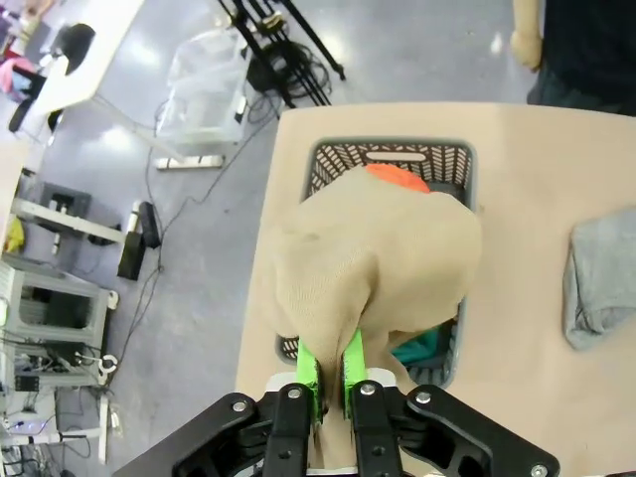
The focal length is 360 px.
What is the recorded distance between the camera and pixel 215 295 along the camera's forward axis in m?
1.660

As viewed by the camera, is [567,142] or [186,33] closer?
[567,142]

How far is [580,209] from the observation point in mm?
445

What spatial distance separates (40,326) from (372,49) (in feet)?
7.168

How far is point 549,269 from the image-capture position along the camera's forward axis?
17.74 inches

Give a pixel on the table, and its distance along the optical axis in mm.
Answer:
(298, 134), 652 mm

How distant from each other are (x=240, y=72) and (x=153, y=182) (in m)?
0.830

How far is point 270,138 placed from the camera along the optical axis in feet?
5.729

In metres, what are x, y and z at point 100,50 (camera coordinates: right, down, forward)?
(-0.850, -0.743, 1.108)

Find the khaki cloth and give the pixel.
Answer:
(373, 262)

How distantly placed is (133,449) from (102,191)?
1.698 meters

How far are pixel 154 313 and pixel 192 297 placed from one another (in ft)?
0.921

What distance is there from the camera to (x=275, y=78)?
1.512 m

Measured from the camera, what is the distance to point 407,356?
0.472 metres

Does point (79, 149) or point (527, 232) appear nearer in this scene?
point (527, 232)

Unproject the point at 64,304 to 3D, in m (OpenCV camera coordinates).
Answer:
(-1.493, 0.390, 1.749)

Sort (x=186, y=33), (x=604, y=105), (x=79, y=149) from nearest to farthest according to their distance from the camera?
(x=604, y=105)
(x=186, y=33)
(x=79, y=149)

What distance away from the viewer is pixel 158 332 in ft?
5.703

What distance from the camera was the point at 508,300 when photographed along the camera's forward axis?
1.525 feet
